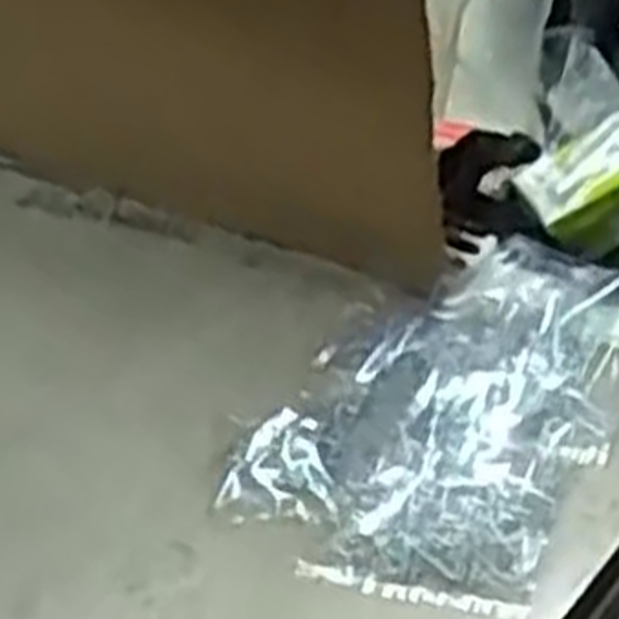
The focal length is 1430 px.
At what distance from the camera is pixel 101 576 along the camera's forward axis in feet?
1.89

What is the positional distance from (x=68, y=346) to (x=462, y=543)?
24.7 centimetres

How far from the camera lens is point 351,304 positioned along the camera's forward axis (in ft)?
2.42

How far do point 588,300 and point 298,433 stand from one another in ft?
0.58

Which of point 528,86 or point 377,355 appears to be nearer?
point 377,355

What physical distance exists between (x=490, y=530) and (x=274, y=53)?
27.9 cm

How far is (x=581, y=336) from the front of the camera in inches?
27.25

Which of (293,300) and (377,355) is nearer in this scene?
(377,355)

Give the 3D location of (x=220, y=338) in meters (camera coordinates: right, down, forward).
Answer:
(-0.045, 0.015, 0.735)

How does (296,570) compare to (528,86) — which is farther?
(528,86)

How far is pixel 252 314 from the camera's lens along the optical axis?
0.75 m

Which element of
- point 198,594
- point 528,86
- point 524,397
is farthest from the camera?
point 528,86

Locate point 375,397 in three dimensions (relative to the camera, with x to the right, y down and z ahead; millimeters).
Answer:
(30, 40, 652)

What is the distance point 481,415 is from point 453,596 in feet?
0.34

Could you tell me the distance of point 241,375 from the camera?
2.327 ft

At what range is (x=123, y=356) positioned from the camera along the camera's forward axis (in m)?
0.72

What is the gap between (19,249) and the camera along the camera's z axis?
81.3 centimetres

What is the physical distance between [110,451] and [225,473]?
0.194ft

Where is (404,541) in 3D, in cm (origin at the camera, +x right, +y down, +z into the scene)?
(3.8, 9.4, 57.4)

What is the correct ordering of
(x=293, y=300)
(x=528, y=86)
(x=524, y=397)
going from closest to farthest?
(x=524, y=397) → (x=293, y=300) → (x=528, y=86)

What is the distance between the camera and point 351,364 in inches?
27.12

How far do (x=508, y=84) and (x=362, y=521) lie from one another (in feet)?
1.30

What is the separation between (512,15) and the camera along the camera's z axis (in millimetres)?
888
